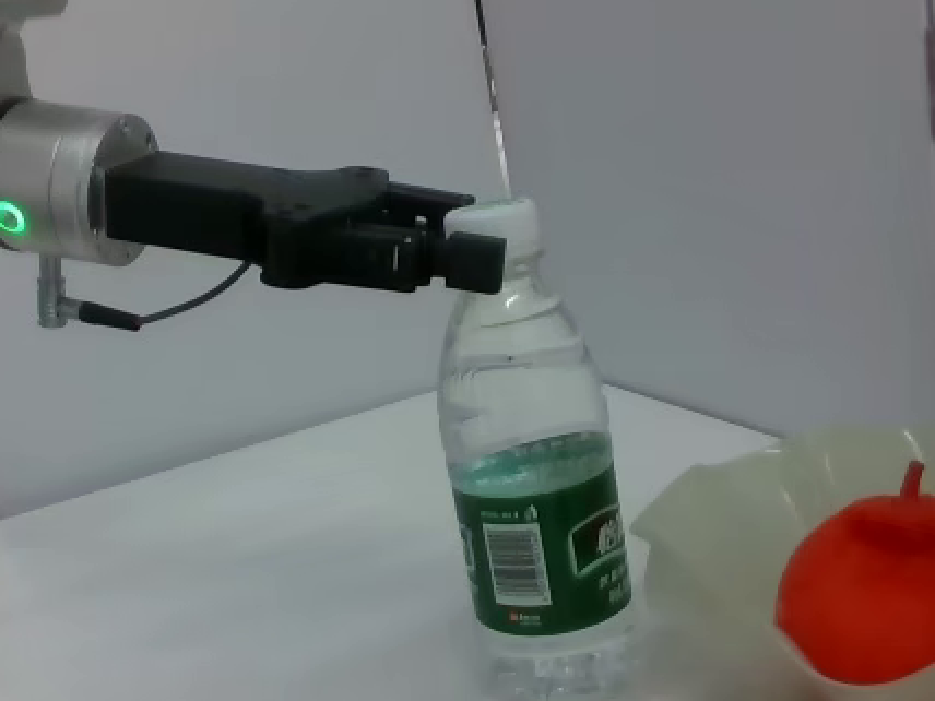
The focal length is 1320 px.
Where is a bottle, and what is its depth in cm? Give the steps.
Location: (523, 413)
Edge pixels: (450, 475), (610, 451)
Size in the image = √((610 - 450)² + (475 - 451)²) = 162 px
Actual size ≈ 5.7 cm
Depth = focal length × actual size / size in the image = 1320 × 5.7 / 162 = 46.4 cm
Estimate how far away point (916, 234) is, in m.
0.61
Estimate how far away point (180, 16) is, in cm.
84.0
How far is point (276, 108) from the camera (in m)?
0.88
